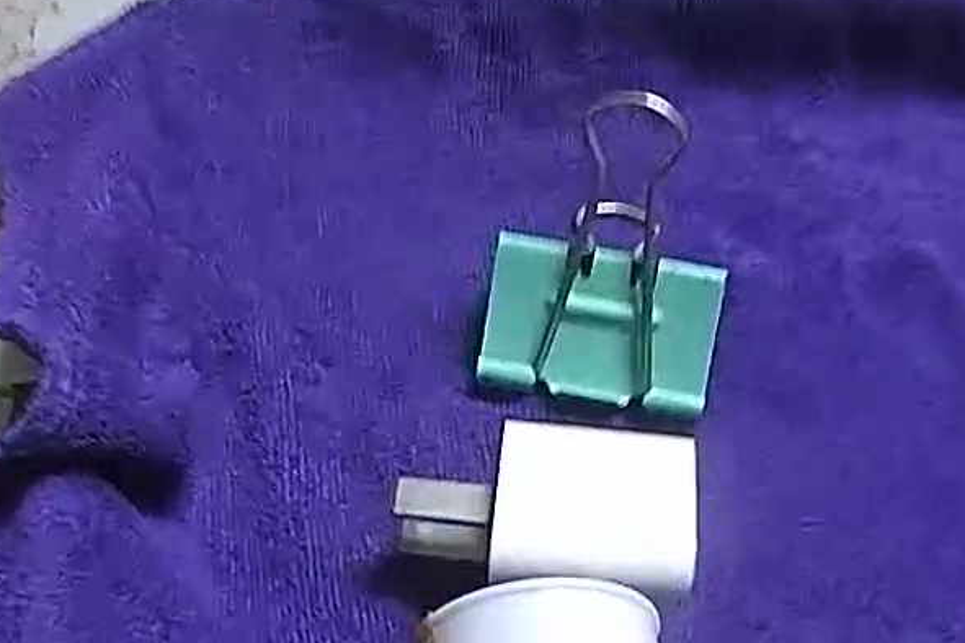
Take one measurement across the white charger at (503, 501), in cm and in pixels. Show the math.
True size: about 4.4 cm
Opposite edges: (395, 490), (697, 523)
Size in pixels = sqrt((697 - 395)^2 + (523 - 490)^2) = 304 px
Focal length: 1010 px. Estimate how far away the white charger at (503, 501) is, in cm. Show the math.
Depth = focal length * true size / size in pixels = 1010 * 4.4 / 304 = 14.6 cm
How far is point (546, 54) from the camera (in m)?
0.220
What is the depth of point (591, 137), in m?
0.221
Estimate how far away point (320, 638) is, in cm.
15.3
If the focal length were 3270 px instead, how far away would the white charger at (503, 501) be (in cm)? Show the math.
Depth = focal length * true size / size in pixels = 3270 * 4.4 / 304 = 47.3 cm
